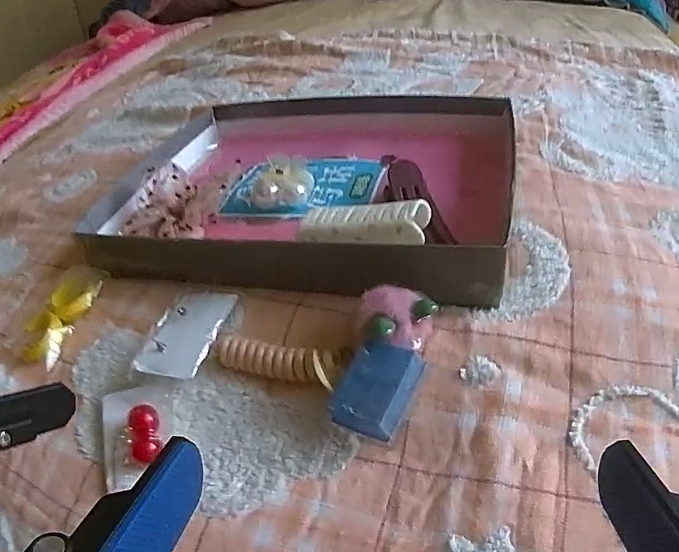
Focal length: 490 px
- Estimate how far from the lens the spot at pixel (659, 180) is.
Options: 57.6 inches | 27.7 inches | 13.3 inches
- 13.3 inches
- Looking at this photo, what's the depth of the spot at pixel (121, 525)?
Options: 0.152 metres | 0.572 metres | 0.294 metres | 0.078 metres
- 0.078 metres
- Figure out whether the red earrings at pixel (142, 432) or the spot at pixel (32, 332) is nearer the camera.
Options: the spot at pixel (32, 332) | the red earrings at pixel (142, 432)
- the red earrings at pixel (142, 432)
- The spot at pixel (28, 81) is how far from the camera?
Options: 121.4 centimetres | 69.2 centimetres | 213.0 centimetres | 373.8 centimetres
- 121.4 centimetres
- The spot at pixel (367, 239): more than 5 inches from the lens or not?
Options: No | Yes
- Yes
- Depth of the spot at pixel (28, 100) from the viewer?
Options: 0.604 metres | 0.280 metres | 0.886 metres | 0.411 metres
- 0.886 metres
